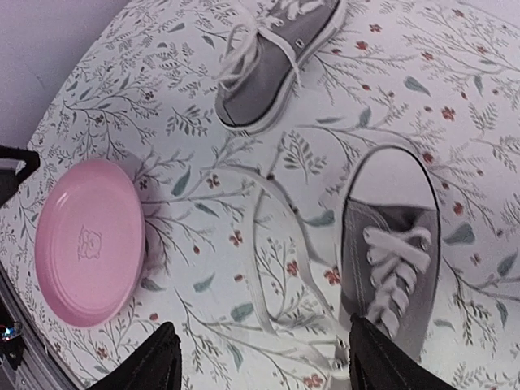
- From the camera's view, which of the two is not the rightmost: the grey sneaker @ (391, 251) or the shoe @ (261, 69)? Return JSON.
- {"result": "the shoe"}
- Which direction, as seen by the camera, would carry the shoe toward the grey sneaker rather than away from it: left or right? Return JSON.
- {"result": "right"}
